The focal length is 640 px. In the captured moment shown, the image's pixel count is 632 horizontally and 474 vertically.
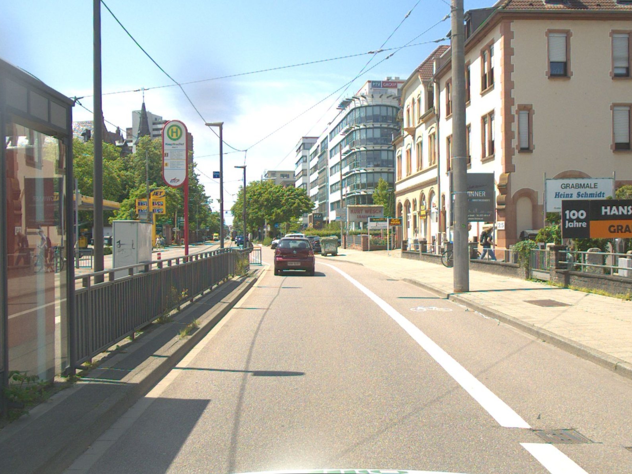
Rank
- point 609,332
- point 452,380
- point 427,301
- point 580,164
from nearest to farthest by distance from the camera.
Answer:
point 452,380 → point 609,332 → point 427,301 → point 580,164

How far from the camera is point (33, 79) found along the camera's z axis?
6.11 m

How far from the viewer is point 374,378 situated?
700cm

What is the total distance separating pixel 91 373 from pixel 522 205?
88.6 feet

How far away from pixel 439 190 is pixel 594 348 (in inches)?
1356

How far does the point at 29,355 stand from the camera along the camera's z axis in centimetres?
532

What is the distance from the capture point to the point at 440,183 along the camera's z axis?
4206cm

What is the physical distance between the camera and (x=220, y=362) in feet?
25.7

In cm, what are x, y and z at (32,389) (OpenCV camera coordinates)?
(-213, 109, 483)

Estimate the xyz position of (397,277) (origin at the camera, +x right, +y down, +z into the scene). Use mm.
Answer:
(3152, 1505, 24535)

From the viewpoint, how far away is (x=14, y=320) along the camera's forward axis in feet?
16.8

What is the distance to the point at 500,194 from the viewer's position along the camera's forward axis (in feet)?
98.1

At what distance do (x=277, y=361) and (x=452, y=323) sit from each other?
454cm

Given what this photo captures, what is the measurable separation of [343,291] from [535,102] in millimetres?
17255

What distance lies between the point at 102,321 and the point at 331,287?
40.8ft

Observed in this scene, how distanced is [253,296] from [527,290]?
690 cm

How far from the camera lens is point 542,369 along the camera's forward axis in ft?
24.7

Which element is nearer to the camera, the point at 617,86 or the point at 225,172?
the point at 225,172

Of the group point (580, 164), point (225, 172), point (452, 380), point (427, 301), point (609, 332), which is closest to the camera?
point (452, 380)

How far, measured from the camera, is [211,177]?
63.5ft

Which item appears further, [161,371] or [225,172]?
[225,172]

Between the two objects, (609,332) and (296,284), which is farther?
(296,284)

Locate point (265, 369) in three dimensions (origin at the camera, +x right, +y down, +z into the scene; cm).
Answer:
(-58, 147, 743)
